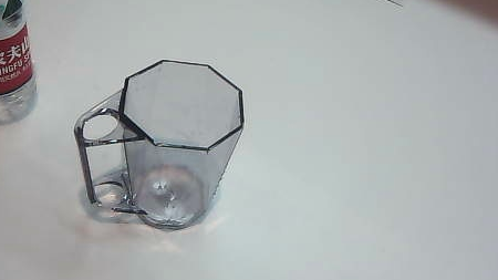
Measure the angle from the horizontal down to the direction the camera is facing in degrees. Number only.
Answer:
47
